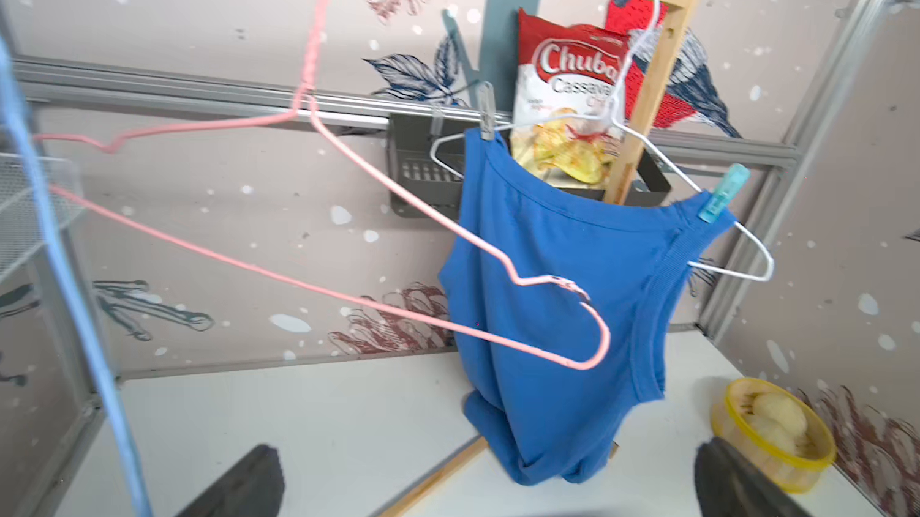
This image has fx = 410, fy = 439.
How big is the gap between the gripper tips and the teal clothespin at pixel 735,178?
Something like 381 millimetres.
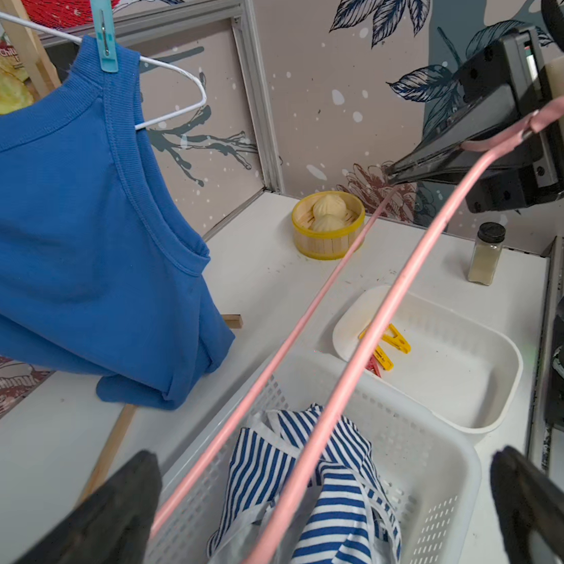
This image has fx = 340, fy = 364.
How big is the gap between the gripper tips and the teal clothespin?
Something like 346 millimetres.
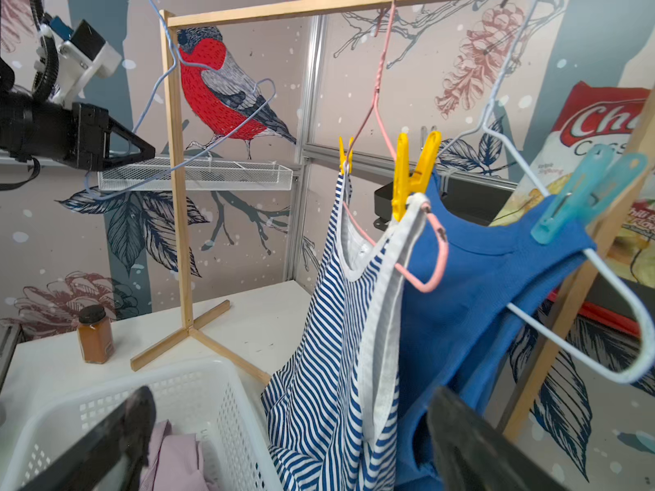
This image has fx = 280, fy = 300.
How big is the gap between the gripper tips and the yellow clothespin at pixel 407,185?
Something like 145 millimetres.
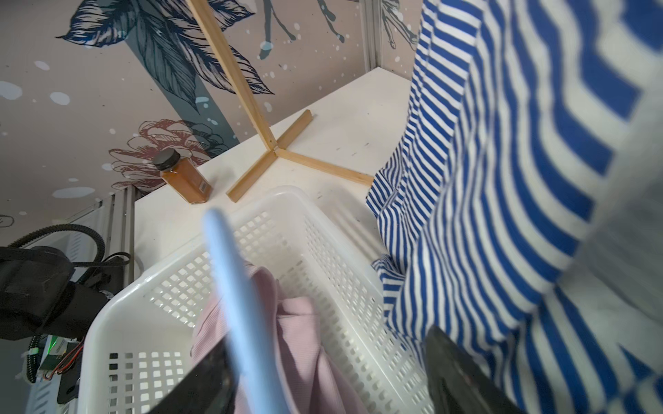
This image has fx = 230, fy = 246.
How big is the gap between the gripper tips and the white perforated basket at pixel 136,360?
Something like 258 millimetres.
